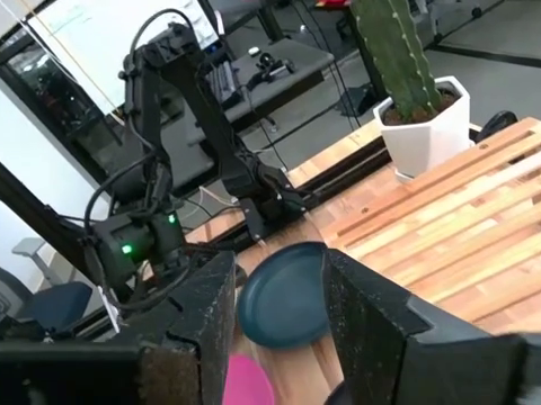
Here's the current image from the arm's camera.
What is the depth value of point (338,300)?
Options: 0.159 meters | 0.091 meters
0.091 meters
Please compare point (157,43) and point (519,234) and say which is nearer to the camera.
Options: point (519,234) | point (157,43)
point (519,234)
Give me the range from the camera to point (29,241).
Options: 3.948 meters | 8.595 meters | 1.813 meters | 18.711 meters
1.813 meters
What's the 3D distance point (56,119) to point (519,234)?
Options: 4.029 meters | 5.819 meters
4.029 meters
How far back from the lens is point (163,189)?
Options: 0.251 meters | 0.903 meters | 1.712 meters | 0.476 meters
0.476 meters
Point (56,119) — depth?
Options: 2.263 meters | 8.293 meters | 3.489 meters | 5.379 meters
3.489 meters
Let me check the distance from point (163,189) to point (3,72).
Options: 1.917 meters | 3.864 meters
3.864 meters
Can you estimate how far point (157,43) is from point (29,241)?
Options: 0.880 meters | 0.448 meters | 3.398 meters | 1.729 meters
1.729 meters
